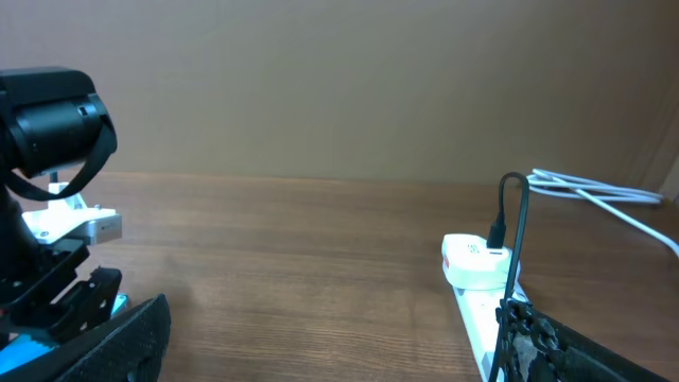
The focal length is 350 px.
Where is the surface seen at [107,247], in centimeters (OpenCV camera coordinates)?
(-29.3, 7.4, 43.8)

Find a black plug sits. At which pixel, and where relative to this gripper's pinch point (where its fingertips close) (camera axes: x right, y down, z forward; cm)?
(499, 229), offset (16.4, 0.5, 25.1)

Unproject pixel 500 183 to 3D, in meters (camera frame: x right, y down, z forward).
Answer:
(0.294, -0.013, 0.614)

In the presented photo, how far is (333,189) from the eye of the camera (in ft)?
1.997

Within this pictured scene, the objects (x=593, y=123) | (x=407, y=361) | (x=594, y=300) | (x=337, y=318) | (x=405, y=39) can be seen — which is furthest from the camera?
(x=593, y=123)

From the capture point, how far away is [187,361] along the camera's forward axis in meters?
0.292

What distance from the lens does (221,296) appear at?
36.4 centimetres

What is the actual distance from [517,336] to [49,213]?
358mm

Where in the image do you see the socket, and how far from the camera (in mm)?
(479, 264), 336 mm

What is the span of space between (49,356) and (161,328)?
30 millimetres

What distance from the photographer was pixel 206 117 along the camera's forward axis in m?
0.615

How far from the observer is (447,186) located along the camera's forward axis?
0.633 metres

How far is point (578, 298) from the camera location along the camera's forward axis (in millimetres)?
373

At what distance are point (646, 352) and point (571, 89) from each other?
0.416m

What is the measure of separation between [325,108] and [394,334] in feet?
1.303

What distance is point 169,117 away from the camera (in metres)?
0.619

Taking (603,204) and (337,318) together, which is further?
(603,204)

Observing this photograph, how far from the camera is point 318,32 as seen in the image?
1.791 ft

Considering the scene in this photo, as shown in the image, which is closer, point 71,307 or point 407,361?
point 71,307
